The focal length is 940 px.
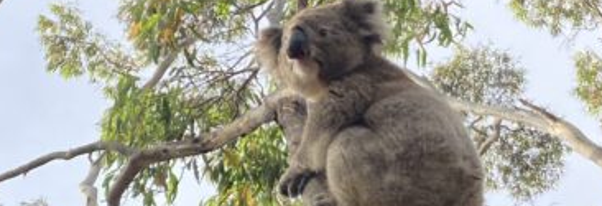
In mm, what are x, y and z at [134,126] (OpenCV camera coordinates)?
(-1169, 164, 6500)

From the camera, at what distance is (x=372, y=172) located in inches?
122

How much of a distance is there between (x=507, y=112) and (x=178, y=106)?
199 inches

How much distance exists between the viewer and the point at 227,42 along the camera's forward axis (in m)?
7.59

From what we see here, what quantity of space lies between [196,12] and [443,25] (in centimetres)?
228

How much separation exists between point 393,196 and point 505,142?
416 inches

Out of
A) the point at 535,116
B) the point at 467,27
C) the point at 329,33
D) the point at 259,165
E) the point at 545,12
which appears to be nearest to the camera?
the point at 329,33

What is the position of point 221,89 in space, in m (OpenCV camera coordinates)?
(-0.59, -0.10, 6.94)

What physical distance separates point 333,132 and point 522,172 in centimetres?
1051

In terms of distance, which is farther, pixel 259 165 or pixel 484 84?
pixel 484 84

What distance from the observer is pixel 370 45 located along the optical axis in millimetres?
3931

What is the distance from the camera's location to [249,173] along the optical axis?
21.9ft

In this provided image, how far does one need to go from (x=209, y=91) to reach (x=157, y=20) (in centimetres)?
80

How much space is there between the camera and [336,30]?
12.3 feet

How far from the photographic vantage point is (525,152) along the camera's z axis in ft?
44.0

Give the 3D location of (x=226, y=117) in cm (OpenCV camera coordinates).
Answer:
(-55, 11, 686)

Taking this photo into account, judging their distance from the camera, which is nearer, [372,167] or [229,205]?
[372,167]

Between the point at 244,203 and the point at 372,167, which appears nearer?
the point at 372,167

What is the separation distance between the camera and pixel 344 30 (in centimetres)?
379

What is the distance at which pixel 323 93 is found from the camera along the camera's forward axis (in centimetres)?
363

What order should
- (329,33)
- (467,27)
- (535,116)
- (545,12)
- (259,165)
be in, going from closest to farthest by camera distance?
(329,33) → (259,165) → (467,27) → (535,116) → (545,12)

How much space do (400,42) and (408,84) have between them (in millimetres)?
3187

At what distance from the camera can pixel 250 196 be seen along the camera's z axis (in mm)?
6789
